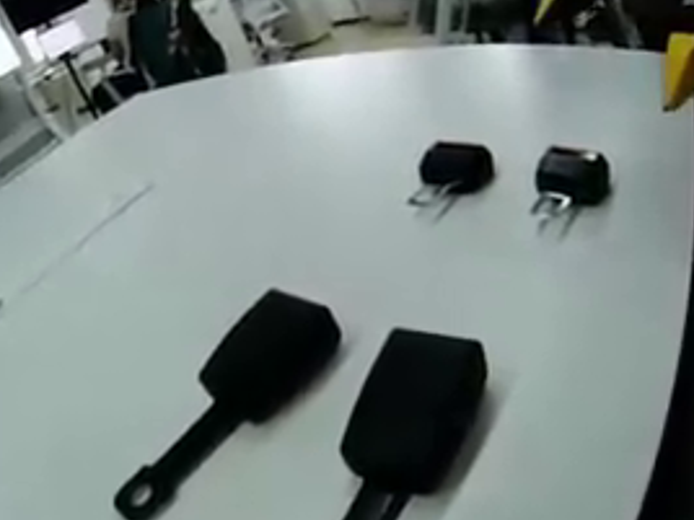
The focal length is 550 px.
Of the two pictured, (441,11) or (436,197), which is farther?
(441,11)

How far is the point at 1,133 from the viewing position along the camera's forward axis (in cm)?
240.1

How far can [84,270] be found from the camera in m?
0.51

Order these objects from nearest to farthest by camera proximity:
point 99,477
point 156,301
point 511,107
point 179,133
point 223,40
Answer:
point 99,477 < point 156,301 < point 511,107 < point 179,133 < point 223,40

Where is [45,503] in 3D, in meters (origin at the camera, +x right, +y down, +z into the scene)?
(-0.178, 0.143, 0.268)

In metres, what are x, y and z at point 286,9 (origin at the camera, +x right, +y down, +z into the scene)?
(-0.414, -2.086, 4.184)

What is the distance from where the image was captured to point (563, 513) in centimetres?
19.9

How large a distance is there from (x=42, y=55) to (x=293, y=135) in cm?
359.2

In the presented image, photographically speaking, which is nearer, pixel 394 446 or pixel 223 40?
pixel 394 446

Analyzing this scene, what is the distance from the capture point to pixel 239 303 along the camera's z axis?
1.252ft

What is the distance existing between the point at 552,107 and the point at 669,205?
0.695 feet

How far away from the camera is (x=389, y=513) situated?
0.22 meters

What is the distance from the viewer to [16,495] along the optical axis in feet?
0.91

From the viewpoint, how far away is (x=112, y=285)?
1.516 ft

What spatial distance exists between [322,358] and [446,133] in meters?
0.31

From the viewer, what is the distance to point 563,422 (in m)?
0.24

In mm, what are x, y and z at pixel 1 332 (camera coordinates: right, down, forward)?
(-340, 63, 463)

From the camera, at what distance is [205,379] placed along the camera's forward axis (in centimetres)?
29.1

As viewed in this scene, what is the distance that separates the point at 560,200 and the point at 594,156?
0.142ft

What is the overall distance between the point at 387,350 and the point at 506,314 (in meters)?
0.08

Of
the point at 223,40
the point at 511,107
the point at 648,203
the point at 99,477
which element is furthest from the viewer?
the point at 223,40

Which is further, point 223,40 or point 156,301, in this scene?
point 223,40

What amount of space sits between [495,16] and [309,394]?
90.65 inches
